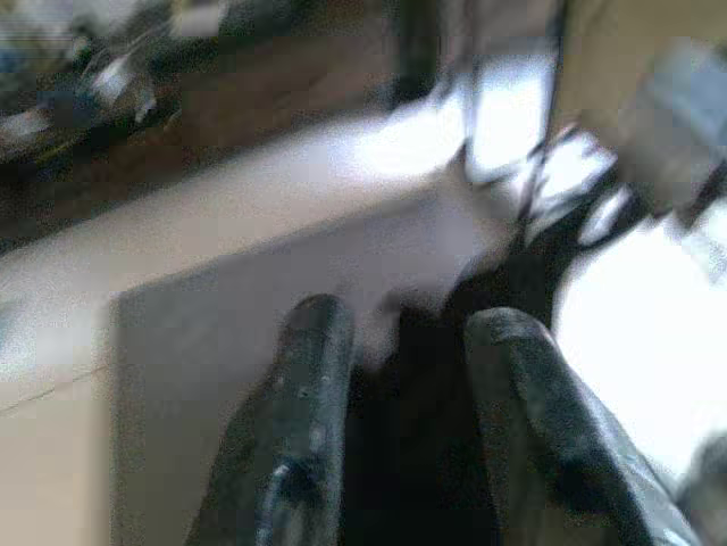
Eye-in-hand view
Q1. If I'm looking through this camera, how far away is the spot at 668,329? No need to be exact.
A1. The spot at 668,329 sits 89cm from the camera.

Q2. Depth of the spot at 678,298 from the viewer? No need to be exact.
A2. Seen from the camera, the spot at 678,298 lies at a depth of 92cm.

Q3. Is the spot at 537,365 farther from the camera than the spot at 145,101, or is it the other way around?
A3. For the spot at 537,365 versus the spot at 145,101, the deeper object is the spot at 145,101.

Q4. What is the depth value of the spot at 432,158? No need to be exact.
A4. The depth of the spot at 432,158 is 115cm.

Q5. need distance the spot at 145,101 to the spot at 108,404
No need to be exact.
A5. As the crow flies, the spot at 145,101 to the spot at 108,404 is 65cm.

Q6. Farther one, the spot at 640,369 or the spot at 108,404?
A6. Between the spot at 108,404 and the spot at 640,369, the one that lies farther from the camera is the spot at 640,369.

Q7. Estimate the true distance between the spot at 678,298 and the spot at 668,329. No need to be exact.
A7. The segment joining the spot at 678,298 and the spot at 668,329 has a length of 7cm.

